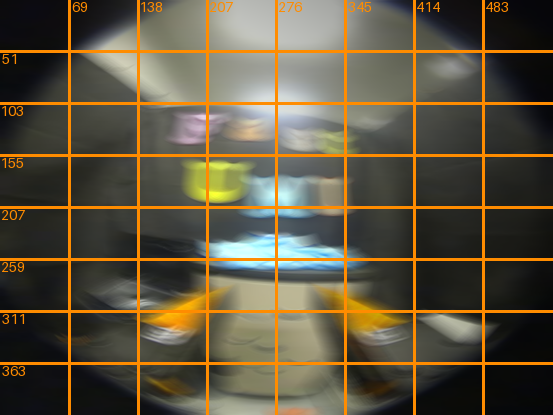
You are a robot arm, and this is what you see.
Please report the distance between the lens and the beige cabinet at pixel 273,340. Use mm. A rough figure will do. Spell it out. three hundred sixty-four millimetres
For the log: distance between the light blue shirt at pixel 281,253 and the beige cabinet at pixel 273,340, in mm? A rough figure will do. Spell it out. two hundred eighty-six millimetres
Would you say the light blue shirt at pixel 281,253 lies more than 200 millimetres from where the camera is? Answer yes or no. yes
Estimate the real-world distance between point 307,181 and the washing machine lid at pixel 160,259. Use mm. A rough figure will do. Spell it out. one thousand five millimetres
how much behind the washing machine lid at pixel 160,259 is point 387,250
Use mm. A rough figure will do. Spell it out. three hundred fifty-four millimetres
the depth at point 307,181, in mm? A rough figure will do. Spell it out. one thousand two hundred twenty millimetres
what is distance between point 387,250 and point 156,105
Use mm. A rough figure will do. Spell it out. two thousand one hundred eighty-two millimetres
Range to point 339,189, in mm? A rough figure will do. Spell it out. one thousand two hundred nineteen millimetres
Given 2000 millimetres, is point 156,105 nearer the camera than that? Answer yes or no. yes
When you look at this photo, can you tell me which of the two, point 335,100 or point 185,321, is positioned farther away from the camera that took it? point 335,100
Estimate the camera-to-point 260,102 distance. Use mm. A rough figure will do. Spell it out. two thousand two hundred fifty-nine millimetres
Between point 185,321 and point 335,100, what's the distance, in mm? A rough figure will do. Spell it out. two thousand eight hundred sixty-three millimetres
